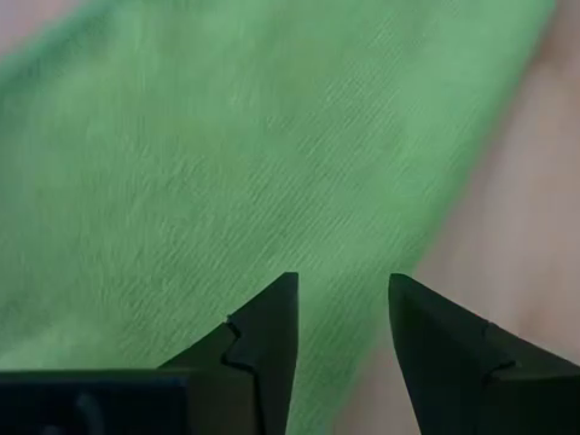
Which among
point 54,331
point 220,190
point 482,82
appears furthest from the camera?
point 482,82

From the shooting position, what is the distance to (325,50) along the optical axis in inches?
6.30

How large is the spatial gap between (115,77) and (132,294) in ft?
0.246

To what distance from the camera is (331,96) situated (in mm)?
155

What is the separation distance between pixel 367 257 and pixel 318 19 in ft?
0.332

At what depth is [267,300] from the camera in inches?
3.39

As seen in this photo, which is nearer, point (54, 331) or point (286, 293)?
point (286, 293)

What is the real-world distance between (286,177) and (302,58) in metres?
0.051

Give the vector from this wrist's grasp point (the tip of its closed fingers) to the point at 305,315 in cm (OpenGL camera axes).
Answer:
(-1.0, -1.3, -2.2)

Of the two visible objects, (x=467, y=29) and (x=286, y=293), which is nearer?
(x=286, y=293)

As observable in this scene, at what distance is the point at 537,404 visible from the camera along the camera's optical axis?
45mm

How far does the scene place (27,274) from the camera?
0.387ft

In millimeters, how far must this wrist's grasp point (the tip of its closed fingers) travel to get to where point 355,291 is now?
29

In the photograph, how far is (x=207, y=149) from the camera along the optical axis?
0.456 ft

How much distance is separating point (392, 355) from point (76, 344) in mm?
99

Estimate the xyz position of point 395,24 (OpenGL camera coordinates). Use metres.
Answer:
(0.047, 0.085, -0.171)

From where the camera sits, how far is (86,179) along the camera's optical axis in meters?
0.128

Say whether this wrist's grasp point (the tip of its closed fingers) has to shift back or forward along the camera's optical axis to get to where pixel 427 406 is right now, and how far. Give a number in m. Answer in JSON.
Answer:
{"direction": "back", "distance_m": 0.030}

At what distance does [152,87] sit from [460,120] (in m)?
0.125

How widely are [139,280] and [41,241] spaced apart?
0.031m

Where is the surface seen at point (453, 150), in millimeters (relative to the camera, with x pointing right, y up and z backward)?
(69, 28, -160)

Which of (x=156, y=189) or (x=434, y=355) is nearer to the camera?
(x=434, y=355)

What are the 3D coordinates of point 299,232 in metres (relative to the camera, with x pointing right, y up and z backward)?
(0.003, -0.005, -0.138)

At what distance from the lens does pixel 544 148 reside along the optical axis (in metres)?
0.171

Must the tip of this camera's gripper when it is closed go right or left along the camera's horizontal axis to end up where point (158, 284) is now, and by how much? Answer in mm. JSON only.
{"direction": "left", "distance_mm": 56}

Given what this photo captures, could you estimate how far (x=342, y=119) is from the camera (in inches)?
6.03

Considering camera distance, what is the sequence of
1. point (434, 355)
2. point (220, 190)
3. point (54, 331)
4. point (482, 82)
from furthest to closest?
point (482, 82), point (220, 190), point (54, 331), point (434, 355)
